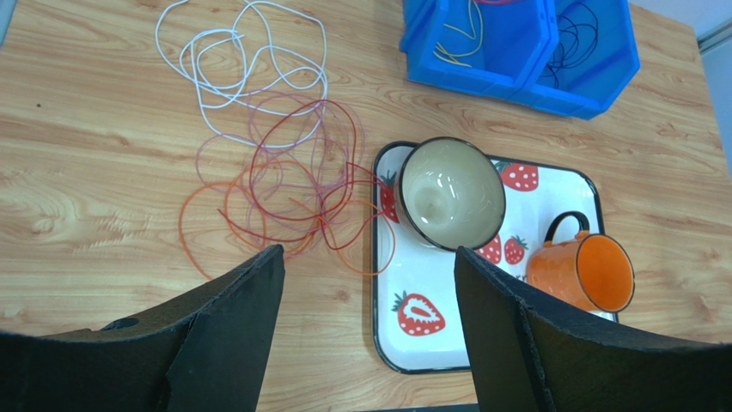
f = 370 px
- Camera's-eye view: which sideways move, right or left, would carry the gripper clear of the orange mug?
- left
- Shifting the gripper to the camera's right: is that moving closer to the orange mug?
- yes
